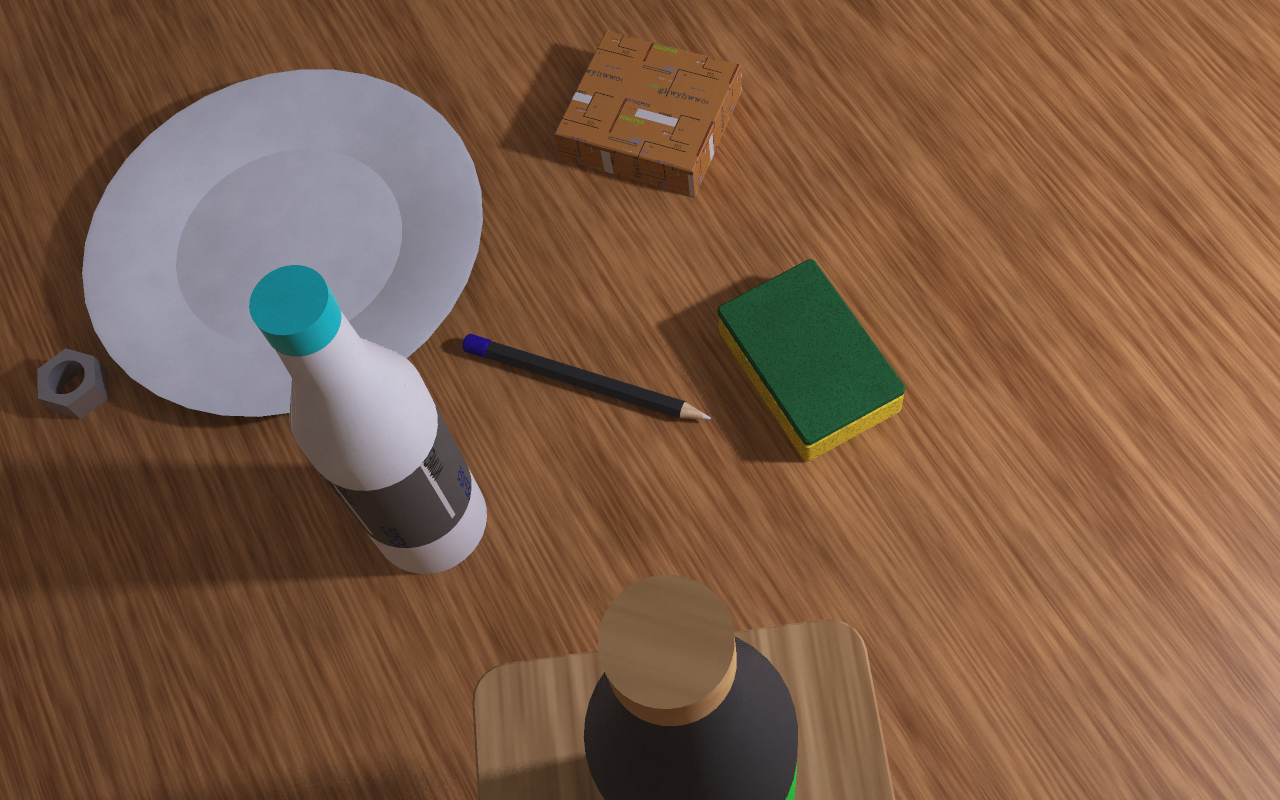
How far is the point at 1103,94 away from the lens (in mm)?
793

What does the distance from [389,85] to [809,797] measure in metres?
0.507

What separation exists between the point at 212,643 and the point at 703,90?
1.328 ft

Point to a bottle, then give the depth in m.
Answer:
(370, 427), 0.566 m

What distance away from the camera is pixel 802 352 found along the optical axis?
0.708 meters

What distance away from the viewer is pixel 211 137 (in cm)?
82.4

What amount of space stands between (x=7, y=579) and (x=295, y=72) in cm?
33.7

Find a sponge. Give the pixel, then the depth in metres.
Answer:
(810, 359), 0.706 metres

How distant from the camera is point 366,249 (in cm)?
78.8

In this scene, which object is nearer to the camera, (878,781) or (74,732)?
(878,781)

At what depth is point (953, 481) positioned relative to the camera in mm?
699

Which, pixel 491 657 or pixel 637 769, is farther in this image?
pixel 491 657

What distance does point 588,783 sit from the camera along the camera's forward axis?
51.5 cm

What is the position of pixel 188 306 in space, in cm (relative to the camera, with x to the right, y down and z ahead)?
(-25.8, -5.3, 78.2)

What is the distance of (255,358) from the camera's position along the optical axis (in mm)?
759

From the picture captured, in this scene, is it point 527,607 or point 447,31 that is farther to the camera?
point 447,31

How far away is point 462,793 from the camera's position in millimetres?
654

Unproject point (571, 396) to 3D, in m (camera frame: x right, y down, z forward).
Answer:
(-0.037, -0.002, 0.740)

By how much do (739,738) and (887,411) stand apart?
1.258ft
